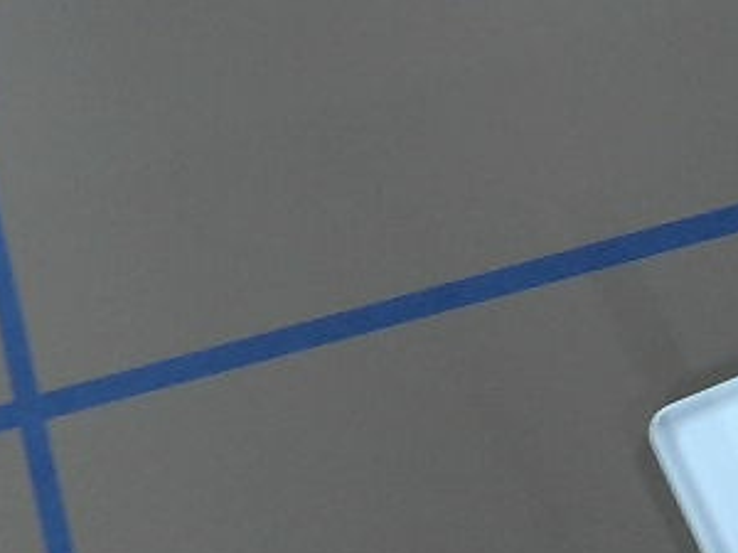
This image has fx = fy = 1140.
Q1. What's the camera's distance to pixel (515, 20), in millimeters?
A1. Approximately 436 millimeters.

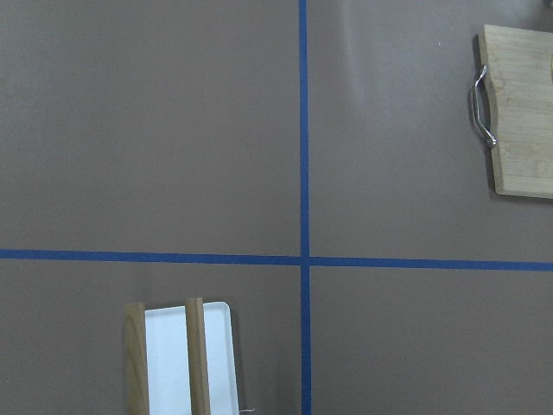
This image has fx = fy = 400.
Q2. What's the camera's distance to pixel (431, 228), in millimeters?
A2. Approximately 476 millimeters.

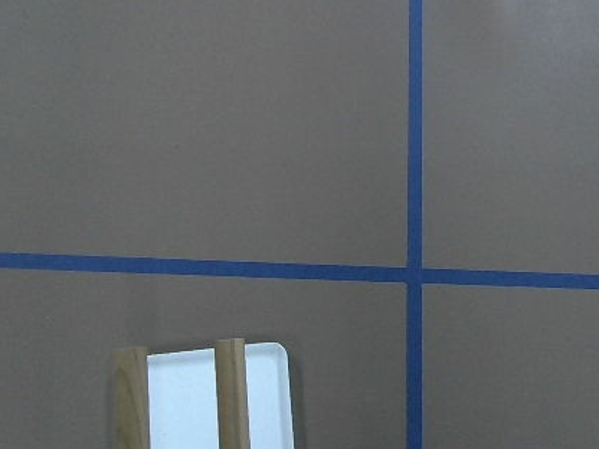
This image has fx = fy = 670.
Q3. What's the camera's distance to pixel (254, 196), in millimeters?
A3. Approximately 456 millimeters.

